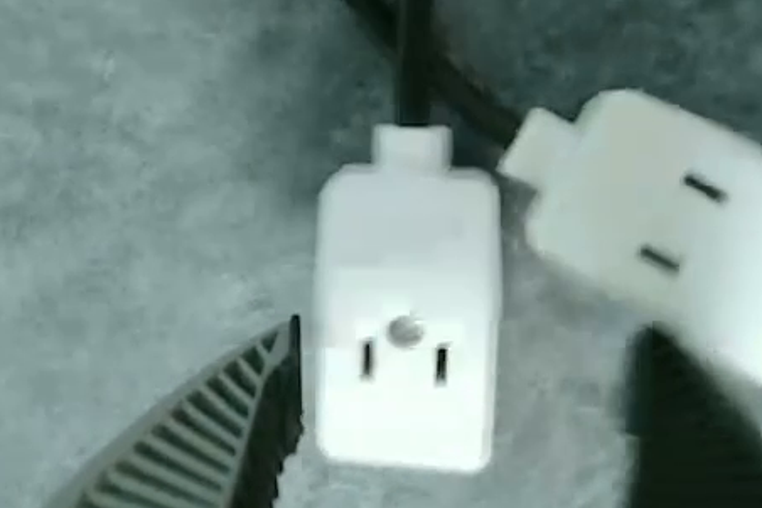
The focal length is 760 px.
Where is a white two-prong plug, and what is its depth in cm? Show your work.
Pixel: (407, 254)
Opposite edges: (407, 129), (407, 466)
Apparent size = 466 − 129 = 337 px
Actual size ≈ 5.7 cm
Distance = focal length × actual size ÷ apparent size = 760 × 5.7 ÷ 337 = 12.9 cm
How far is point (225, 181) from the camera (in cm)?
14.5
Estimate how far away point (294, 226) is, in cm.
14.6
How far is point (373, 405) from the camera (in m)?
0.127
